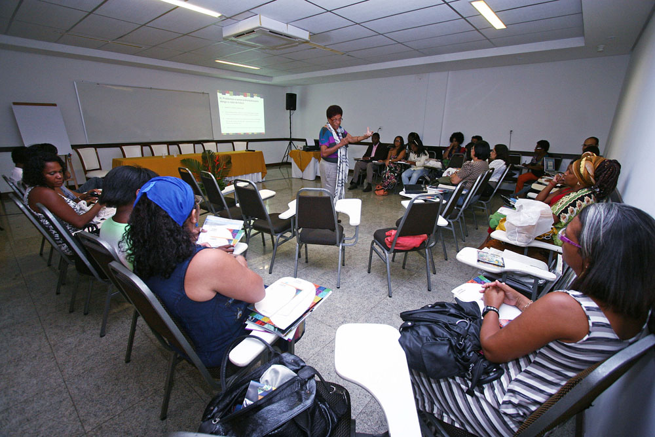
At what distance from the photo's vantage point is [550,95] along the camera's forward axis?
582cm

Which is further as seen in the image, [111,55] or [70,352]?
[111,55]

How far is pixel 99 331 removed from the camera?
2002mm

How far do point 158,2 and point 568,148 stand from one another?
24.9ft

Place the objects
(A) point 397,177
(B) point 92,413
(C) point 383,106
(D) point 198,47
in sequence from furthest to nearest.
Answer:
(C) point 383,106, (A) point 397,177, (D) point 198,47, (B) point 92,413

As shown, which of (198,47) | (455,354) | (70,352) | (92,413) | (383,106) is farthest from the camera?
(383,106)

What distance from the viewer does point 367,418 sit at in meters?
1.41

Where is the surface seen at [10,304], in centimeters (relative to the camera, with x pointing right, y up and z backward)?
(-261, -71, -229)

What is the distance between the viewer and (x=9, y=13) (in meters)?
3.54

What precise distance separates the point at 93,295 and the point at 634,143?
4.85m

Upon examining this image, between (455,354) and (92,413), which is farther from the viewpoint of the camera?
(92,413)

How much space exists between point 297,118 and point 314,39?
5.88 meters

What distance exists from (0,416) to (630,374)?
2.72 m

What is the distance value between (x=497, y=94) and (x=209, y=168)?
21.2ft

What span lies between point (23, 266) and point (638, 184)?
5.38 meters

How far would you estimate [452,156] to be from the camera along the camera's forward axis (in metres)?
6.17

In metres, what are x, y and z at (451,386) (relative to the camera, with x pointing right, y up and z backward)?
(0.45, -0.60, -1.00)

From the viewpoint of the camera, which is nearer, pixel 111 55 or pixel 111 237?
pixel 111 237

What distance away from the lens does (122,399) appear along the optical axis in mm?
1505

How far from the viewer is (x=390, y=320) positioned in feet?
7.02

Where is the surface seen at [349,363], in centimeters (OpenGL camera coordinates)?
(7, -48, -92)

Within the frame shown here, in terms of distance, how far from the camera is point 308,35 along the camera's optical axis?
430 centimetres

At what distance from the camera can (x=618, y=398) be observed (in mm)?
952
